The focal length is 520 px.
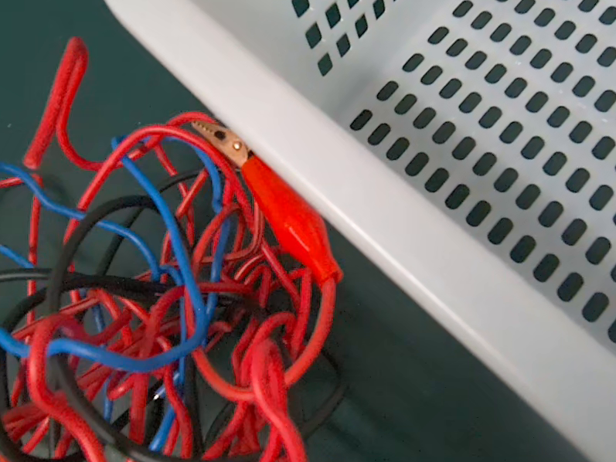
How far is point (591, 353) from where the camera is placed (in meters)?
0.080

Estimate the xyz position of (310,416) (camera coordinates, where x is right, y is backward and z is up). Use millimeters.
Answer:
(1, -178, -58)

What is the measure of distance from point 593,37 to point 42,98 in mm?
237

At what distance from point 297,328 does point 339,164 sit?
0.064m

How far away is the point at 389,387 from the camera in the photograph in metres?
0.179

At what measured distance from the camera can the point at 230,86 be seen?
103 millimetres

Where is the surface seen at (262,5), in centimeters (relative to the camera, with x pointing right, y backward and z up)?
(-1.3, -15.6, 6.4)

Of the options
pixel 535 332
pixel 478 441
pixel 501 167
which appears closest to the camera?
pixel 535 332

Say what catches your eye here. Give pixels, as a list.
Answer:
- cables [132, 327]

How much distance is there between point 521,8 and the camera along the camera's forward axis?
0.213 meters

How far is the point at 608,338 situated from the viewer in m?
0.170

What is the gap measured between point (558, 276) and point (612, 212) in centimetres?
3.0

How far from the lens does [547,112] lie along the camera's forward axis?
195 millimetres

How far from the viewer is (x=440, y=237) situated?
0.089 meters

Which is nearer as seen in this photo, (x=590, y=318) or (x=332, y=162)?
(x=332, y=162)

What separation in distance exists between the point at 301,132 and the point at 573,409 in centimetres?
6.2

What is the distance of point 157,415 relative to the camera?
15.4cm

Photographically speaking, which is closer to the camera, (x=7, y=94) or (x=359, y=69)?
(x=359, y=69)
